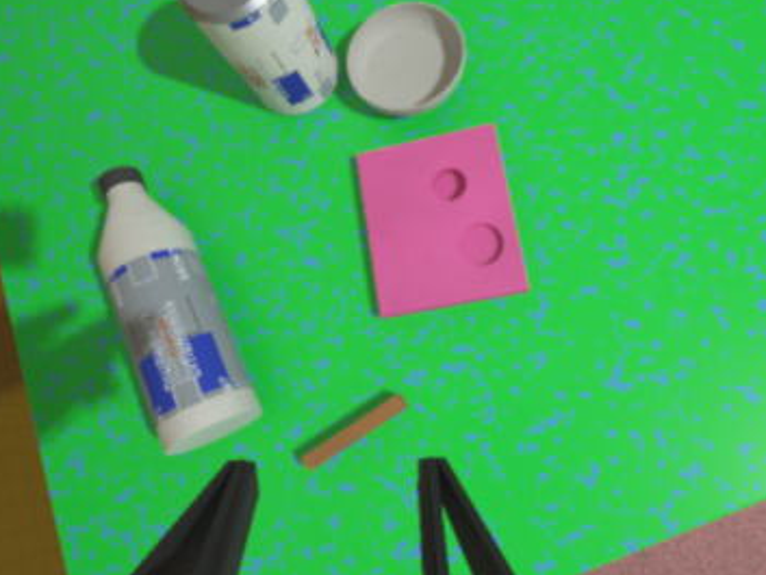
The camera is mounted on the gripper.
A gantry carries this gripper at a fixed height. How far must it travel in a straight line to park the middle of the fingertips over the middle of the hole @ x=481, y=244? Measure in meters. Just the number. 0.113
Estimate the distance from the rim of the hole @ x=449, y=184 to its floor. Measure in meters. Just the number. 0.010
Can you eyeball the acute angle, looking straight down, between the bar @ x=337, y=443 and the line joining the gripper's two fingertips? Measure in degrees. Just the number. 32
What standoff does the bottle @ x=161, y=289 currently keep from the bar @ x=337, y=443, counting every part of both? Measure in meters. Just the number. 0.039
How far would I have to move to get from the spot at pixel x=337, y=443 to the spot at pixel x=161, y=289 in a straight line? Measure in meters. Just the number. 0.148
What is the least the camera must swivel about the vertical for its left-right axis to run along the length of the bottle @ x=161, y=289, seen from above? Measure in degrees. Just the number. 64
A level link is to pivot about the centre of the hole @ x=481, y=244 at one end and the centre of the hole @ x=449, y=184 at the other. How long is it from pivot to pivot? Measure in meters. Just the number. 0.048
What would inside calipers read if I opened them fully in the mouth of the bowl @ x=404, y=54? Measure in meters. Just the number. 0.082
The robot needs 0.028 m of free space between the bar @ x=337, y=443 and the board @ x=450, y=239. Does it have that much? yes
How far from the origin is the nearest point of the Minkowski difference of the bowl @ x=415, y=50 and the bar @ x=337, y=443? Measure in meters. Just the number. 0.191
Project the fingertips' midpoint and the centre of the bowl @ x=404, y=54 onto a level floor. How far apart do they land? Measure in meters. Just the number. 0.250
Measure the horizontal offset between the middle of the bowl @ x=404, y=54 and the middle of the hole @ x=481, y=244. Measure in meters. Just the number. 0.144
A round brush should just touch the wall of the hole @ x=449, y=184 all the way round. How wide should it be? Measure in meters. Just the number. 0.024
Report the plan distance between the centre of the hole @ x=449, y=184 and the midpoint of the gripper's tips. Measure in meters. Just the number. 0.156
